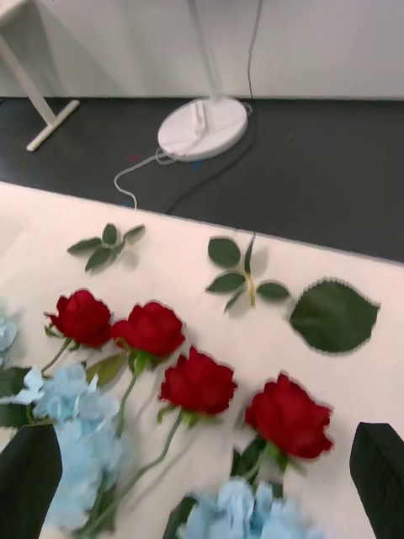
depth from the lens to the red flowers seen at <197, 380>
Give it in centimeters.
34.5

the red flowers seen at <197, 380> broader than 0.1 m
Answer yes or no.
no

